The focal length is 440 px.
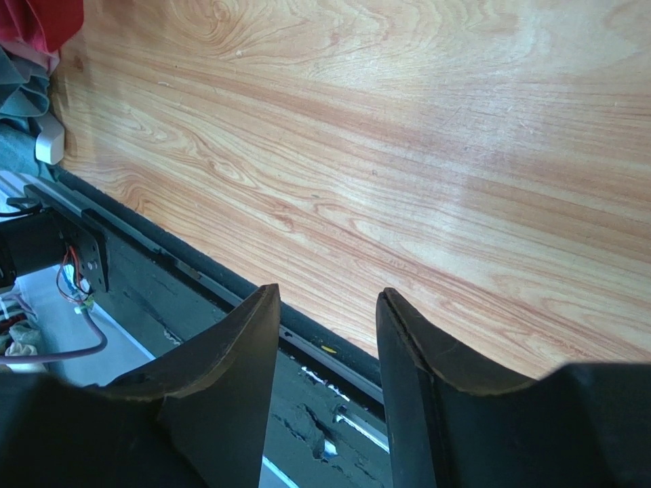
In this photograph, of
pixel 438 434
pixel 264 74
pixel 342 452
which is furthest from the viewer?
pixel 342 452

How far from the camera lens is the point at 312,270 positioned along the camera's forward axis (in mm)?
258

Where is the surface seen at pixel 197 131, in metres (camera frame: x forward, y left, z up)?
(0.289, 0.085, 0.075)

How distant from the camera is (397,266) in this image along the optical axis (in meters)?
0.216

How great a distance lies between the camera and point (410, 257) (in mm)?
209

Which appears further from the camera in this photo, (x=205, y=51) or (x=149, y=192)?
(x=149, y=192)

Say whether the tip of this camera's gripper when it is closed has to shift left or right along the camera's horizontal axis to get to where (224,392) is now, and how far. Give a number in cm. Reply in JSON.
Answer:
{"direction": "left", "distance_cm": 1.7}

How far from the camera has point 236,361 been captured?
0.278 feet

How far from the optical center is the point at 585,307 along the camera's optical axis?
0.163 m

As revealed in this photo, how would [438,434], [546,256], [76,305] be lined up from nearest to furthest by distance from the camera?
[438,434], [546,256], [76,305]

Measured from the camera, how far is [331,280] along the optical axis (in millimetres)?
250

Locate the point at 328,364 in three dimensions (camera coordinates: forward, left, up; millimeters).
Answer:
(285, -2, -79)

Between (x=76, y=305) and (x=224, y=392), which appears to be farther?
(x=76, y=305)

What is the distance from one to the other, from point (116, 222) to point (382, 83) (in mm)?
340

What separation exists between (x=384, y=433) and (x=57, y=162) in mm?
406

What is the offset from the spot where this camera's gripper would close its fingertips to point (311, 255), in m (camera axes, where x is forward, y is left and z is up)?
(0.104, 0.008, 0.010)

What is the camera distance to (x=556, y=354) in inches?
6.94

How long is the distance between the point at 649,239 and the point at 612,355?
0.047m

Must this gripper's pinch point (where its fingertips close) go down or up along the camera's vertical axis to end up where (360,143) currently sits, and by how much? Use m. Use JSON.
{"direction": "up", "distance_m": 0.064}

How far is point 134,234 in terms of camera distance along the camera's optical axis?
416mm

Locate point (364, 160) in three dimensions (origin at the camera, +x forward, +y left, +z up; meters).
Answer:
(0.208, -0.019, 0.040)

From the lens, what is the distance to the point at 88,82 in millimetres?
369

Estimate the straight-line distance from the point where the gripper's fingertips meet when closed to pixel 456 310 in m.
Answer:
0.080

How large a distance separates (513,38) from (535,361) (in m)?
0.127

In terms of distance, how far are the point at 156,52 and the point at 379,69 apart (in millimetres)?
179

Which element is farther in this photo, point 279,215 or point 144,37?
point 144,37

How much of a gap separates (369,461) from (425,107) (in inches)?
8.50
